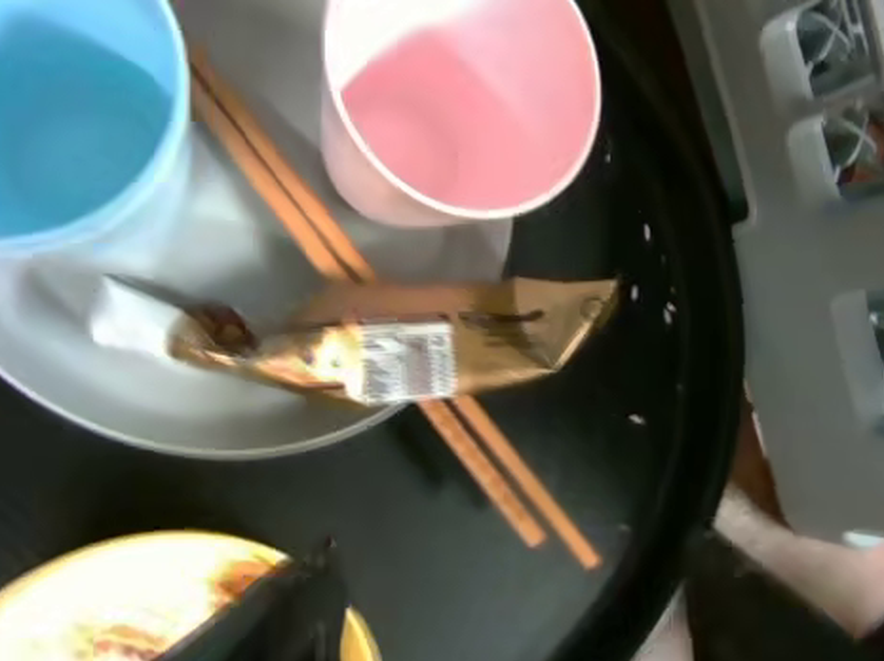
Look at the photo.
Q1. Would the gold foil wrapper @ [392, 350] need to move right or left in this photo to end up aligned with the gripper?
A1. Right

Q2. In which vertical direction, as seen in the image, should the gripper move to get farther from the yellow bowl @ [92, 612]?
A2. Up

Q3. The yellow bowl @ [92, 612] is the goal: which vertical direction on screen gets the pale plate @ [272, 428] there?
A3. Down

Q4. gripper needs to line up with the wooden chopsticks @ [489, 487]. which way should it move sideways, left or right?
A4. Left

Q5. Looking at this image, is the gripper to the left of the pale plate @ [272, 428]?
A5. No

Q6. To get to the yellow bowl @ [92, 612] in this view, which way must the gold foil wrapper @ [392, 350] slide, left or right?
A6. Left

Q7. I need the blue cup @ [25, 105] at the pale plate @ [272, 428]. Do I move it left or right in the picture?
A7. Right

